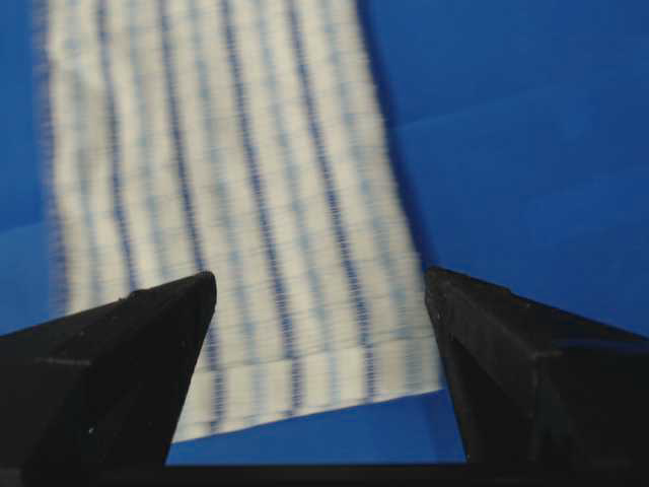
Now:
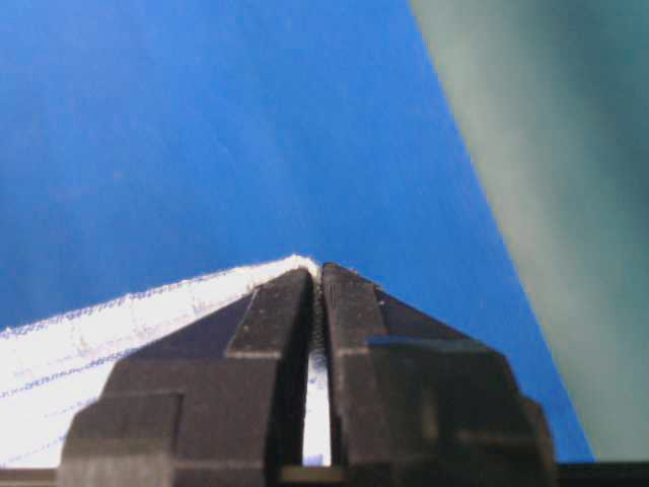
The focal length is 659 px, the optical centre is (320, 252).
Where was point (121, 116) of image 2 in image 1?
out of view
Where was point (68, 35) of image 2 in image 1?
out of view
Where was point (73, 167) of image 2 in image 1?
out of view
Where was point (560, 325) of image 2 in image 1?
out of view
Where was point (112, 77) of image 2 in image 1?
out of view
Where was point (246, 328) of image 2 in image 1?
on the gripper
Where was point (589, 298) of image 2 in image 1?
out of view
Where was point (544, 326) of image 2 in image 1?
out of view
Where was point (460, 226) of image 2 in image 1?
out of view
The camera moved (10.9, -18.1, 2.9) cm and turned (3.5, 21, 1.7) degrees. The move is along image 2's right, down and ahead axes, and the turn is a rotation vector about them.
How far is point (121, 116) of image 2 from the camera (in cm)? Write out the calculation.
Same point in image 1: out of view, so can't triangulate
Estimated depth ≈ 30.2 cm
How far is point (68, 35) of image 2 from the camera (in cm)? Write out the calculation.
Same point in image 1: out of view, so can't triangulate
Estimated depth ≈ 31.1 cm
